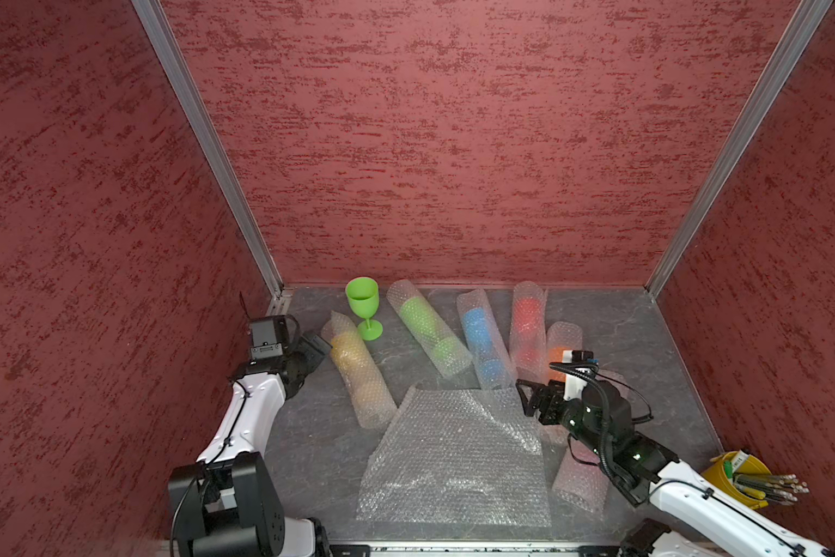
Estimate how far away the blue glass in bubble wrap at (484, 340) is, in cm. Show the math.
Edges: (465, 347), (502, 333)
Real size ≈ 10.4 cm
Apparent size = √((502 − 465)² + (347 − 333)²) = 40 px
Focal length ≈ 390 px
Depth = focal length × real size ÷ apparent size = 390 × 10.4 ÷ 40 = 101.4 cm
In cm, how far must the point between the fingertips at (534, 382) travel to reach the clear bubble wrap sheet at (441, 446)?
27.0
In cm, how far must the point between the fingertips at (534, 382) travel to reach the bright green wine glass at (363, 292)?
50.8
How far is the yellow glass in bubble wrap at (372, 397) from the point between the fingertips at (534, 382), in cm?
36.2
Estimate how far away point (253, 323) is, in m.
0.672
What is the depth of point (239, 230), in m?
1.068
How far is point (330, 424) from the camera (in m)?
0.948
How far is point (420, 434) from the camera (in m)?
0.925
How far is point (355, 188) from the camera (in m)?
1.001
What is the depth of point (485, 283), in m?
1.263
